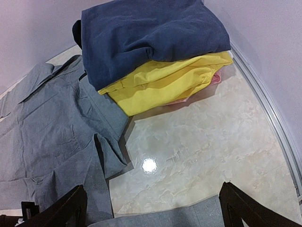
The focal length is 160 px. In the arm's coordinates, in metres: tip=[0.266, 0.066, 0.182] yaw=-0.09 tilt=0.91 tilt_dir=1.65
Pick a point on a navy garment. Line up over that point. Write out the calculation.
Navy garment: pixel (151, 33)
Spot straight below the gripper: (175, 189)
Offset right in the picture: about -0.012 m
Offset up in the picture: about 0.245 m
Picture right, in the arm's axes = (cos(yaw), sin(yaw)) = (cos(-0.09), sin(-0.09)) = (0.996, -0.090)
Picture up, in the arm's axes = (-sin(yaw), cos(yaw)) = (0.090, 0.996)
Move = offset right * picture right + offset up * picture up = -0.012 * (0.996, -0.090) + 0.245 * (0.090, 0.996) = (0.010, 0.245) m
Goal = tip + move = (0.266, 0.066) + (0.010, 0.245) = (0.276, 0.311) m
Distance to move = sqrt(0.010^2 + 0.245^2) = 0.245 m
Lined up before the move (within 0.02 m)? 0.245 >= 0.02, so no
